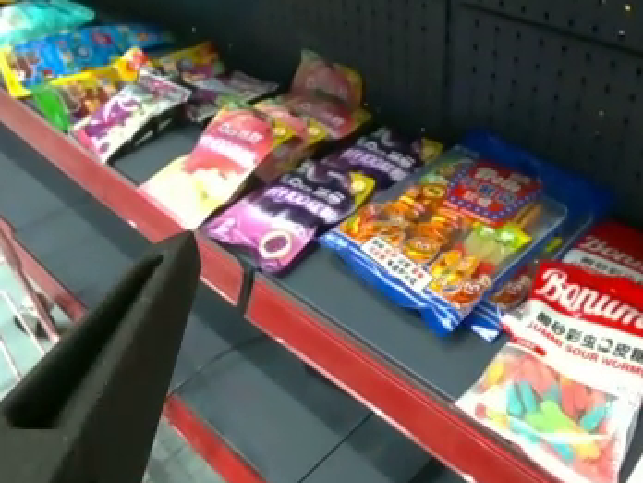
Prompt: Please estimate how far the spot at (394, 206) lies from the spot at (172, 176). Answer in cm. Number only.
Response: 26.5

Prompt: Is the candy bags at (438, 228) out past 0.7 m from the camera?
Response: No.

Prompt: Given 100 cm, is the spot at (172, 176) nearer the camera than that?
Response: Yes.

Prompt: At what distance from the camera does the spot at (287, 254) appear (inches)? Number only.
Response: 23.1

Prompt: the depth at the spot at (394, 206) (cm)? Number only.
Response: 59.3

